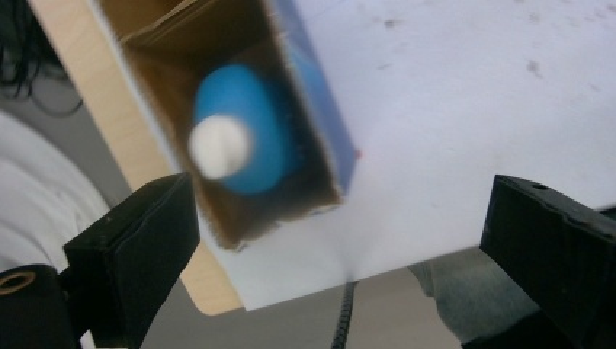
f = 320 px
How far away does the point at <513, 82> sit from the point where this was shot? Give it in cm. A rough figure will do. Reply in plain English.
The range from the camera to the point at <513, 82> is 31 cm.
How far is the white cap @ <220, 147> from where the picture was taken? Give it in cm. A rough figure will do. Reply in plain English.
The distance from the camera to the white cap @ <220, 147> is 16 cm.
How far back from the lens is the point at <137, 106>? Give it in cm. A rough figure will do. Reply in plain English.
The scene depth at the point at <137, 106> is 40 cm.
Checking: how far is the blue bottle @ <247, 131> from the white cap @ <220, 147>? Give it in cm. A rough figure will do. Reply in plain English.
A straight line from the blue bottle @ <247, 131> to the white cap @ <220, 147> would be 2 cm long.
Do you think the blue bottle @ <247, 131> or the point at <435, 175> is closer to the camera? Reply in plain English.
In the depth comparison of the blue bottle @ <247, 131> and the point at <435, 175>, the closer one is the blue bottle @ <247, 131>.
